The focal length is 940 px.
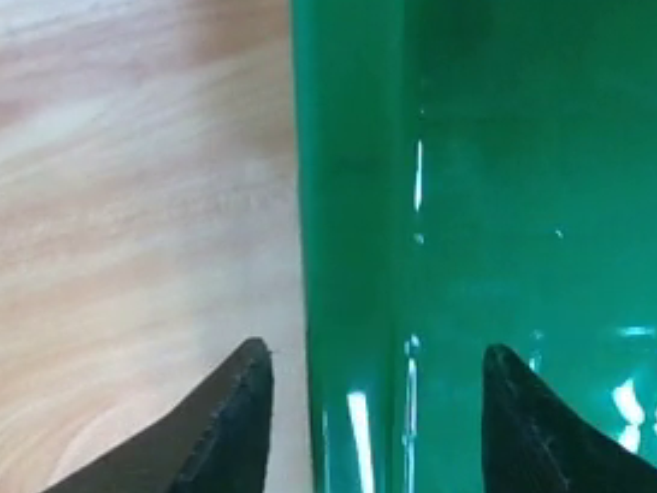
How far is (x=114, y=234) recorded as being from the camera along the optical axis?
0.179 metres

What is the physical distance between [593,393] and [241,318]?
3.13 inches

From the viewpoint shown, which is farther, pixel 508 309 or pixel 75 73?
pixel 508 309

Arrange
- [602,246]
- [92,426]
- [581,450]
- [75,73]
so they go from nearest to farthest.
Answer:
[581,450] → [75,73] → [602,246] → [92,426]

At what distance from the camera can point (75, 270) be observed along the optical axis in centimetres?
18.3

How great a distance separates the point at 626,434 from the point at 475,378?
4.1cm

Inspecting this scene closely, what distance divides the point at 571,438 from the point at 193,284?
10.0 cm

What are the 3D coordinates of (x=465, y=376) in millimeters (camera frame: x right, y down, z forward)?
(30, 28, 202)

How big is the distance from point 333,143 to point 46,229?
0.212 feet

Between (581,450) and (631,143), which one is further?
(631,143)

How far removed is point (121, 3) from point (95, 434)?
3.82 inches

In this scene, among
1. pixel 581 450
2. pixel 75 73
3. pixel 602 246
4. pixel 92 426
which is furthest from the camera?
pixel 92 426

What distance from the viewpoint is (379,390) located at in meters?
0.166

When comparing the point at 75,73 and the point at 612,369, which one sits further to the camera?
the point at 612,369

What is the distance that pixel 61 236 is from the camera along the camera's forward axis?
17.9 centimetres

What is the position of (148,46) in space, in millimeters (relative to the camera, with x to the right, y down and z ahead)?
(-30, -34, 159)

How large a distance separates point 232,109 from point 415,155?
0.112ft

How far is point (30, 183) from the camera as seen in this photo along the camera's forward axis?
173 mm

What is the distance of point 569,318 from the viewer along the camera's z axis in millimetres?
194

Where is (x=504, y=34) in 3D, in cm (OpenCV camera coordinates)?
(3.0, -3.6, 15.9)

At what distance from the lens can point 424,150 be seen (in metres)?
0.171

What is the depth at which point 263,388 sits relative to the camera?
0.135m

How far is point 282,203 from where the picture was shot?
177mm
